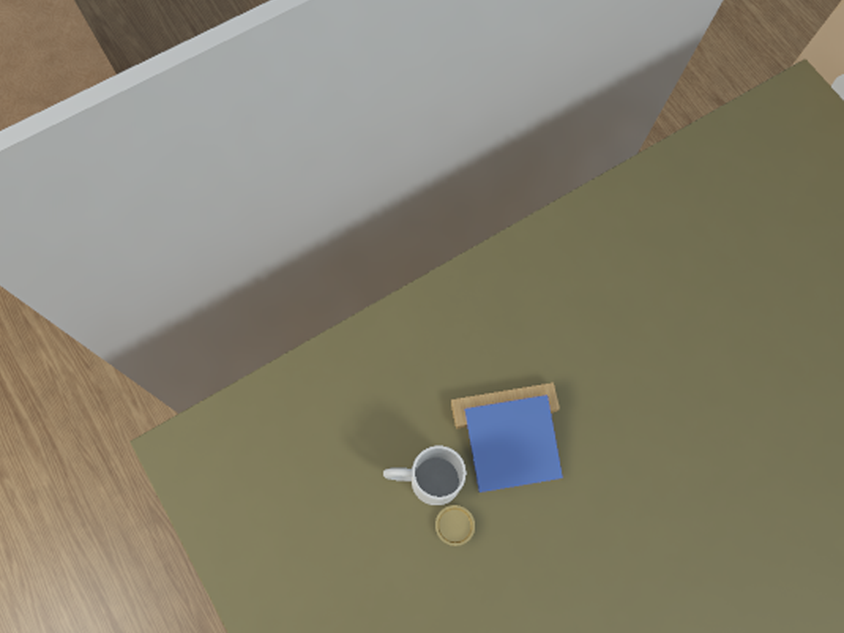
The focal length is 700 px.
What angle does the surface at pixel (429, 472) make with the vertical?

89°

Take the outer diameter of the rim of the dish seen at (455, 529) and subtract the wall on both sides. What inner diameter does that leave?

0.05 m

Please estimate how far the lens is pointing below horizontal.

69°

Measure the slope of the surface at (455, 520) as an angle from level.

1°

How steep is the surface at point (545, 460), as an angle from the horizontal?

11°

